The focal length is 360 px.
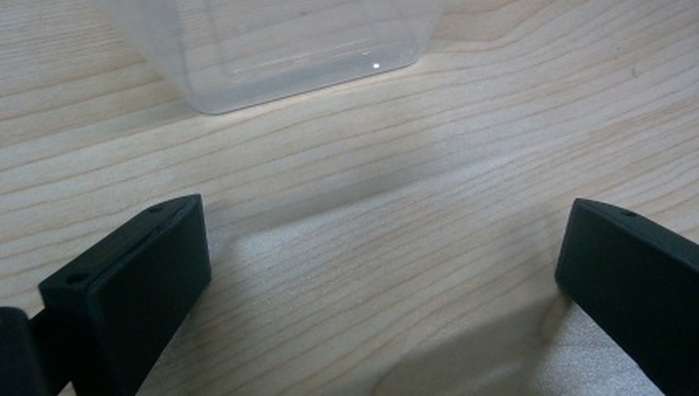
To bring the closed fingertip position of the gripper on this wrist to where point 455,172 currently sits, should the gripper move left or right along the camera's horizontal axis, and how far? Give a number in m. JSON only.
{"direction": "right", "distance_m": 0.024}

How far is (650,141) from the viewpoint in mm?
118

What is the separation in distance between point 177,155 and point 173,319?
0.059m

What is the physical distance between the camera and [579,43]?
0.445 feet

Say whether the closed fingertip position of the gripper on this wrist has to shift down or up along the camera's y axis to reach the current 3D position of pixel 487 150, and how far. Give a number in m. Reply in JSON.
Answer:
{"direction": "up", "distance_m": 0.023}

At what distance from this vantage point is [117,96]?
124mm

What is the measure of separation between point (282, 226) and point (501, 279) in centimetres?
6.4

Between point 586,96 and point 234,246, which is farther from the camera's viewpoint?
point 586,96

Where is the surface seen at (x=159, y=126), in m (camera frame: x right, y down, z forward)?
(-0.064, -0.024, 0.119)

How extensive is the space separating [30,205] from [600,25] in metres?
0.210

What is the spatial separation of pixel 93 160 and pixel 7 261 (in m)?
0.036

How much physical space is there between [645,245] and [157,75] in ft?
0.485

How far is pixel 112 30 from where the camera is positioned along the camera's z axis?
0.449ft

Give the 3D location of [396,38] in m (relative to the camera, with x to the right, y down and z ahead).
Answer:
(0.017, -0.056, 0.126)

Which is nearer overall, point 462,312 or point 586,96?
point 462,312

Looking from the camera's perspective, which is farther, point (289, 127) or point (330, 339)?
point (289, 127)

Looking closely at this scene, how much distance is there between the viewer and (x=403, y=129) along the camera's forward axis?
118 mm

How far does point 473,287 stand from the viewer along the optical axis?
0.098 m

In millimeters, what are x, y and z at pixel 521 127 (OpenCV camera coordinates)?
(58, -24, 120)

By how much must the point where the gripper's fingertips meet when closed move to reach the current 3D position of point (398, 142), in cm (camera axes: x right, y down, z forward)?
(0.6, -2.5, 0.3)

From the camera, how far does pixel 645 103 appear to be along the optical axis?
124mm

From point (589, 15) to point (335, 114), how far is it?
112mm

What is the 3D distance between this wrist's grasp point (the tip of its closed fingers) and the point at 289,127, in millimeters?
43

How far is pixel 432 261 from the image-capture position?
3.99 inches

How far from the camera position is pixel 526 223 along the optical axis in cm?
10.6
